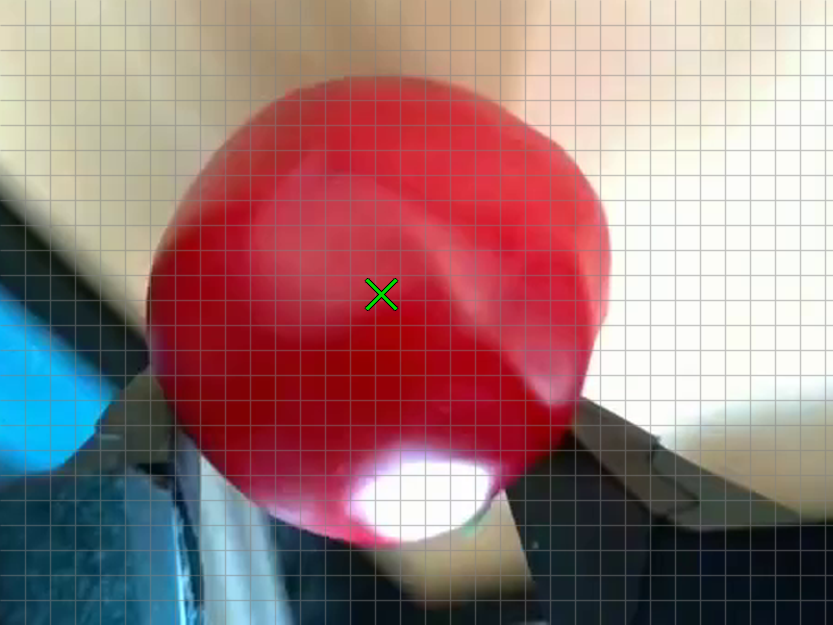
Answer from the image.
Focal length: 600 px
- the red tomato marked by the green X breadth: 2 in.
